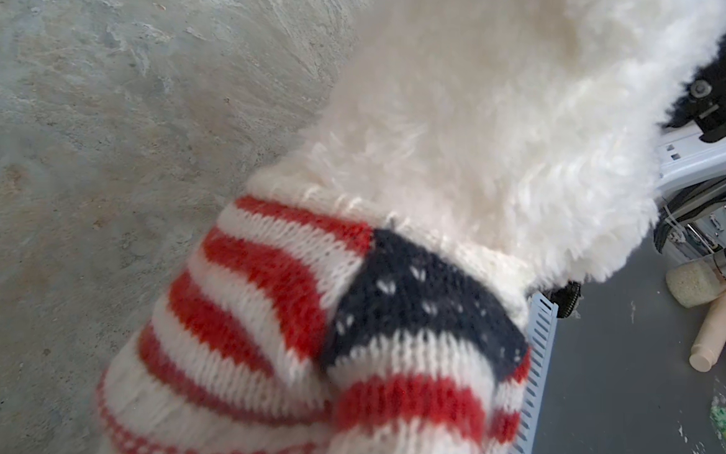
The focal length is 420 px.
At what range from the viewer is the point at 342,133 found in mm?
101

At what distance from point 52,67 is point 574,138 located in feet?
1.405

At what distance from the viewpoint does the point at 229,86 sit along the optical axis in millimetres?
439

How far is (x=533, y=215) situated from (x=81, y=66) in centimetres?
42.1

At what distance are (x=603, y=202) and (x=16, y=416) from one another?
0.323m

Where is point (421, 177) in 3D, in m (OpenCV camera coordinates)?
(0.014, -0.010, 0.094)

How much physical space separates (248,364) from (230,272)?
19 mm

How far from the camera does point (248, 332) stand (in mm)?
91

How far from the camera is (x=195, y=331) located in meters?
0.099

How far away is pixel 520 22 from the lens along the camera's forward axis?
0.081 metres

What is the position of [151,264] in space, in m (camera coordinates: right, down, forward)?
(-0.155, 0.024, 0.333)

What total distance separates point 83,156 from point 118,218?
0.057 meters

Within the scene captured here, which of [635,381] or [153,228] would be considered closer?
[153,228]

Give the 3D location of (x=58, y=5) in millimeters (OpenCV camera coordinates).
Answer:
(-274, -191, 397)

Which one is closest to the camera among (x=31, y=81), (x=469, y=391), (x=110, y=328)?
(x=469, y=391)

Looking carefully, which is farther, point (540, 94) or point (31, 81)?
point (31, 81)

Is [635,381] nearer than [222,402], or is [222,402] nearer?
[222,402]

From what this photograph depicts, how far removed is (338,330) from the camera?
8.0 cm

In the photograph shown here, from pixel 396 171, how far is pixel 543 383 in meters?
0.419

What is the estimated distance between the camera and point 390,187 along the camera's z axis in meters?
0.094

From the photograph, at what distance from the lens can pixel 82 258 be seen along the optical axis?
0.316 metres

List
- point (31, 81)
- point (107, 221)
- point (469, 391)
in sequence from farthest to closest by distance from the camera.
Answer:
point (31, 81), point (107, 221), point (469, 391)

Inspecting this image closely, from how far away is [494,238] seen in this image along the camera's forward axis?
9.3 cm
